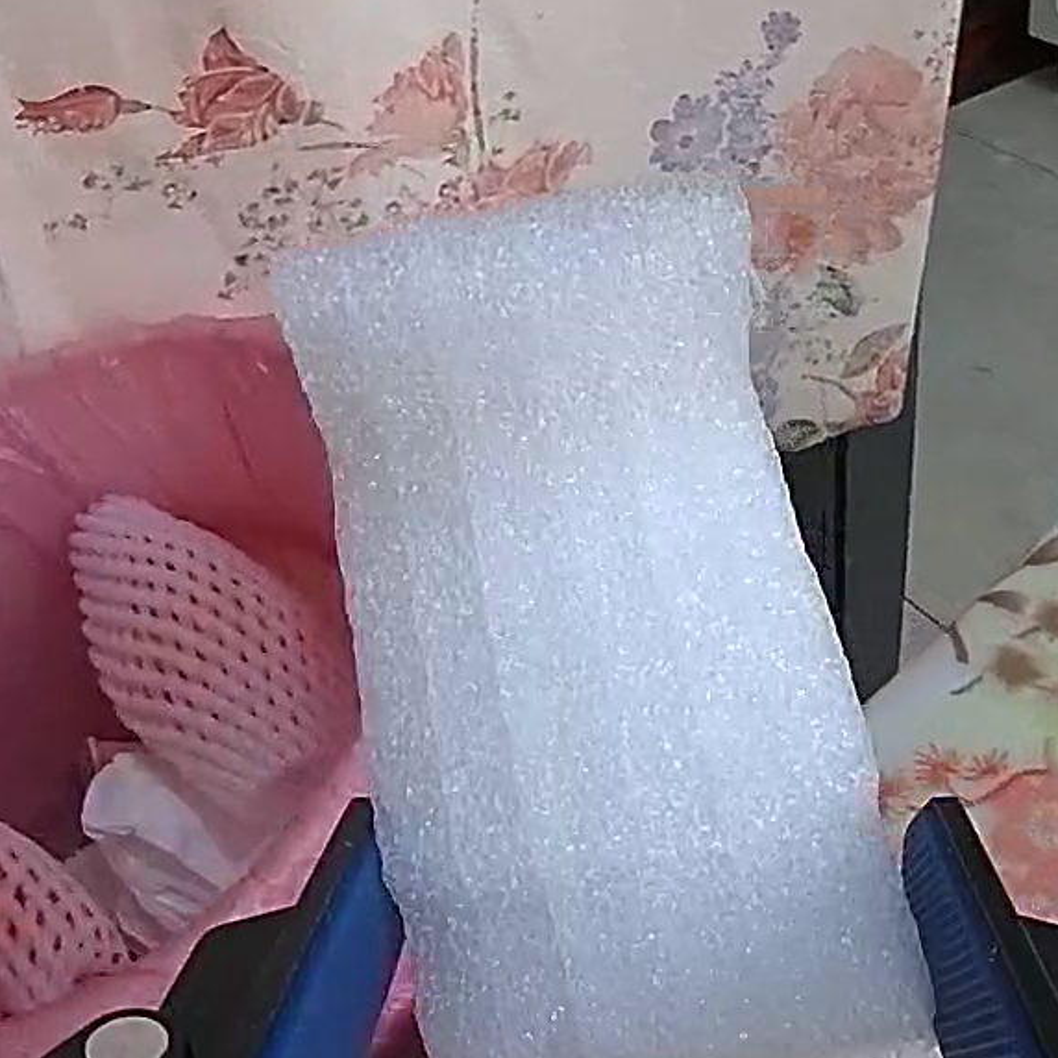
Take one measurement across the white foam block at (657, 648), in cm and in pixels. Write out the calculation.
Real span ≈ 5.1 cm
Edge pixels: (362, 716), (825, 610)
Apparent span = √((825 − 362)² + (716 − 610)²) = 475 px
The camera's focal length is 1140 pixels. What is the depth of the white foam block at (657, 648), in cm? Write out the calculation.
Distance from the camera = focal length × real span / apparent span = 1140 × 5.1 / 475 = 12.2 cm
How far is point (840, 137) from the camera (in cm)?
51.6
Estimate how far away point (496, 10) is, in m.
0.374
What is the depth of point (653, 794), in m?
0.112
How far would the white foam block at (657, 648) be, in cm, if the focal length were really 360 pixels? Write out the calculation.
Distance from the camera = focal length × real span / apparent span = 360 × 5.1 / 475 = 3.9 cm
